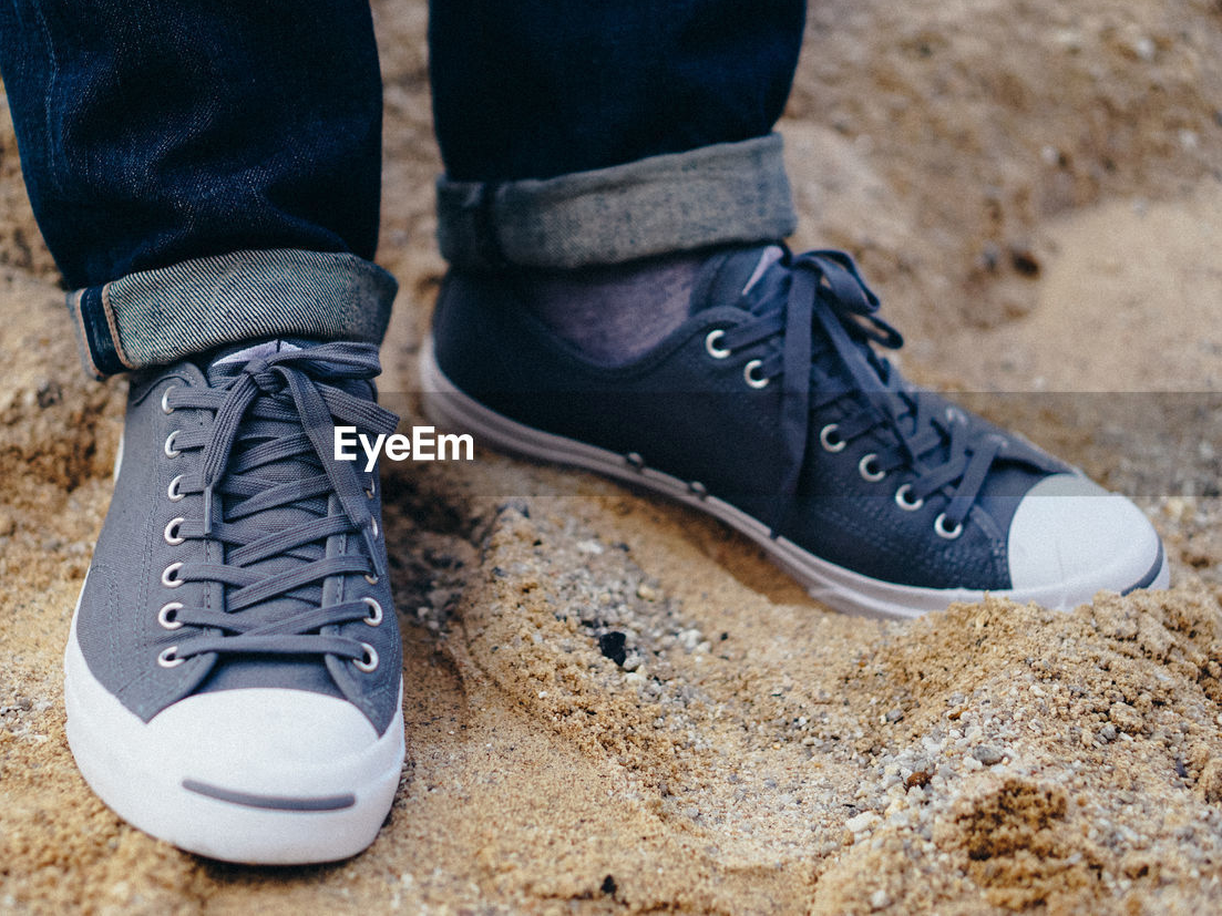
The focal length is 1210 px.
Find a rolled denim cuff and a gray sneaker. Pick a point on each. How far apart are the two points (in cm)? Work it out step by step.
Rolled denim cuff: at (620, 209), depth ~ 47.4 cm
Gray sneaker: at (244, 614), depth ~ 36.7 cm
Offset across the image ~ 18.9 cm
Depth offset = 47.4 - 36.7 = 10.7 cm
Distance = sqrt(offset across the image**2 + depth offset**2) = sqrt(18.9**2 + 10.7**2) = 21.7 cm
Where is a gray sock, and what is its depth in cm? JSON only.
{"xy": [614, 304], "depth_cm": 49.5}
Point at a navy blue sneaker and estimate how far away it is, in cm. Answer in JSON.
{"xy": [796, 440], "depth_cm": 47.2}
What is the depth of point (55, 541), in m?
0.466
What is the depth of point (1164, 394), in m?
0.629
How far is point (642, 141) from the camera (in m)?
0.474
